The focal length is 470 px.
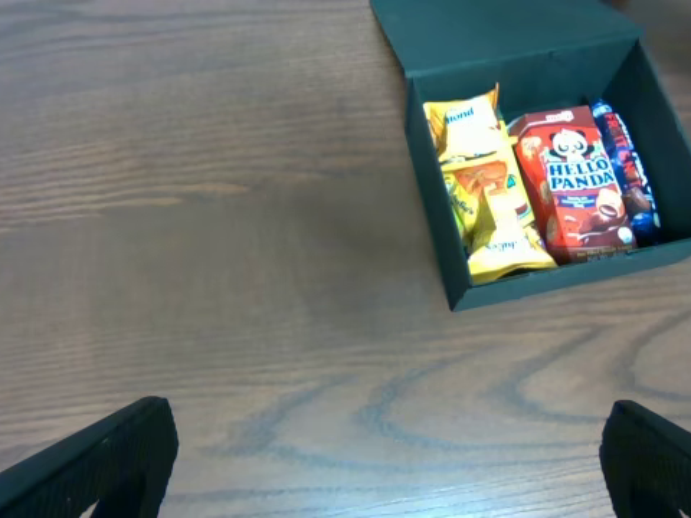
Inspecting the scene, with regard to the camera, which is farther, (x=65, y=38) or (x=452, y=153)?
(x=65, y=38)

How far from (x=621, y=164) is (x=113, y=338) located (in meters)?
0.457

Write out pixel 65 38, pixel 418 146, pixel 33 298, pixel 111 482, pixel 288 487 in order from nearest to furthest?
pixel 111 482
pixel 288 487
pixel 418 146
pixel 33 298
pixel 65 38

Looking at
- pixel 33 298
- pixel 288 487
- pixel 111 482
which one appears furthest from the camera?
pixel 33 298

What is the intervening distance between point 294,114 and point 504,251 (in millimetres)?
251

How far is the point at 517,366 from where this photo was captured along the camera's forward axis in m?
0.370

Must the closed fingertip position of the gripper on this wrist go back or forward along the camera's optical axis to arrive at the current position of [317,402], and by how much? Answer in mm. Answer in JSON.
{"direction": "forward", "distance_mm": 283}

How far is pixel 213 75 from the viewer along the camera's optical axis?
0.484 meters

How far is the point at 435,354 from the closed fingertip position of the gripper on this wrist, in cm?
29.6

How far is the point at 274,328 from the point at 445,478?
0.181 meters

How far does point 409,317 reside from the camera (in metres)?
0.391

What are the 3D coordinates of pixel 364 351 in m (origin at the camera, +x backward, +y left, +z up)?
(-0.386, -0.017, -0.077)

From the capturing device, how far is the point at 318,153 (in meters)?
0.446

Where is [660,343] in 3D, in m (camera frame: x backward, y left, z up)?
(-0.364, -0.260, -0.070)

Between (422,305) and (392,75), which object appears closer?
(422,305)

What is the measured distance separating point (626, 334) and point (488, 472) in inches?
6.34

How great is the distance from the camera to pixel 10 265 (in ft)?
1.446

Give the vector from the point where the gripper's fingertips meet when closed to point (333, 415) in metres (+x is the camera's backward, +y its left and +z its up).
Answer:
(-0.279, 0.016, -0.091)

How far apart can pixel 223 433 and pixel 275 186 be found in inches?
8.55

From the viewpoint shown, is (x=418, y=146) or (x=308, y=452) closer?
(x=308, y=452)

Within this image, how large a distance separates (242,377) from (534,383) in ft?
0.779

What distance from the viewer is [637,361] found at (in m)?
0.361

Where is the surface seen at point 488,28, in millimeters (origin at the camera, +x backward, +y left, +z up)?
(-399, -126, 203)

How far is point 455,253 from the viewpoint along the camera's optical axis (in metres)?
0.325

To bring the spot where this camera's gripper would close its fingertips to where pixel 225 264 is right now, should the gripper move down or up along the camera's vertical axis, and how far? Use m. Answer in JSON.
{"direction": "up", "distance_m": 0.029}

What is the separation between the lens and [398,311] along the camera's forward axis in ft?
1.291

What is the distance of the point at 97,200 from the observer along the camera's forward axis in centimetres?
45.2
